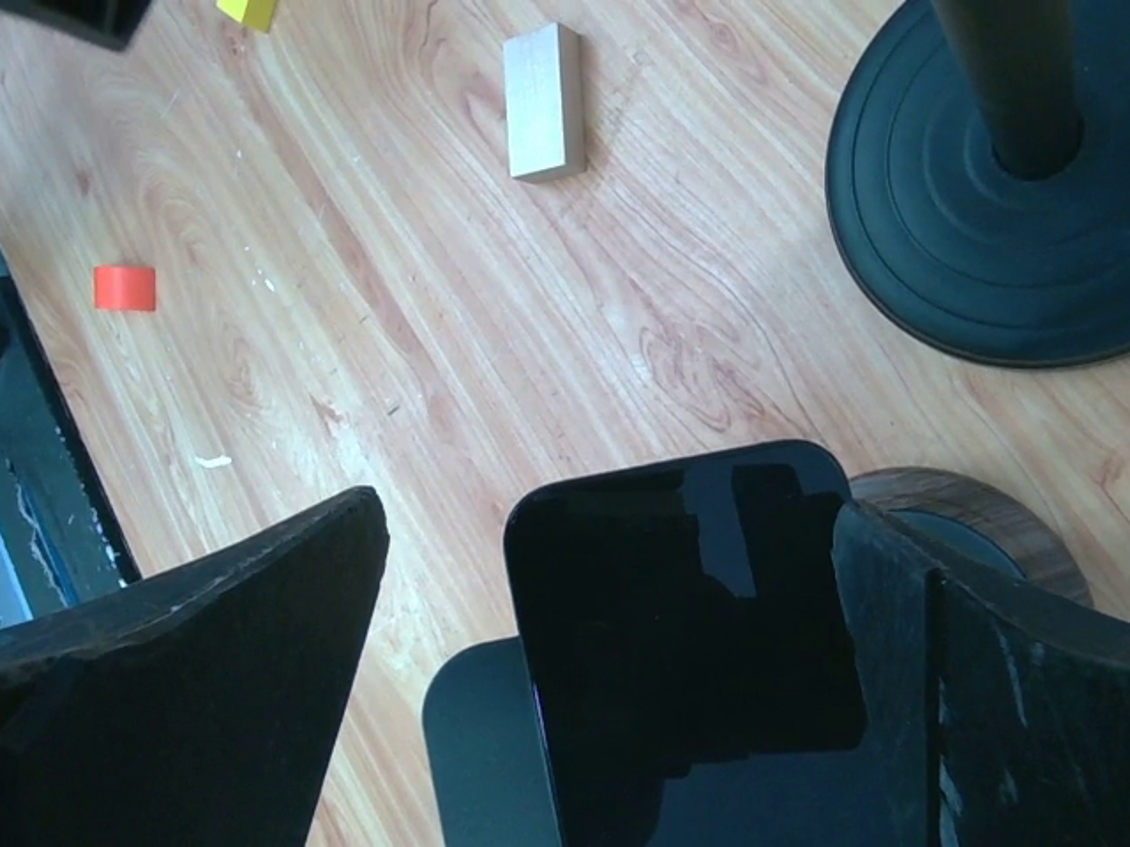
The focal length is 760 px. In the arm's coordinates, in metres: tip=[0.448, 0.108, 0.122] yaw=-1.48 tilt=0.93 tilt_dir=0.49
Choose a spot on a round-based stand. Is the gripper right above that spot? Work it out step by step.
Round-based stand: at (1042, 269)
Where the gripper would land: (606, 510)
Error right in the image: about 0.075 m
Error up in the image: about 0.053 m
Image right, in the arm's axes = (cos(yaw), sin(yaw)) = (cos(-1.48), sin(-1.48)) = (0.091, -0.996)
Image up, in the arm's axes = (-sin(yaw), cos(yaw)) = (0.996, 0.091)
Move = error right * image right + error up * image up = 0.075 * (0.091, -0.996) + 0.053 * (0.996, 0.091) = (0.060, -0.070) m
Goal = tip + move = (0.448, 0.108) + (0.060, -0.070) = (0.508, 0.038) m
Length of the move = sqrt(0.060^2 + (-0.070)^2) = 0.092 m
Lined up (within 0.02 m)? 0.092 >= 0.02, so no
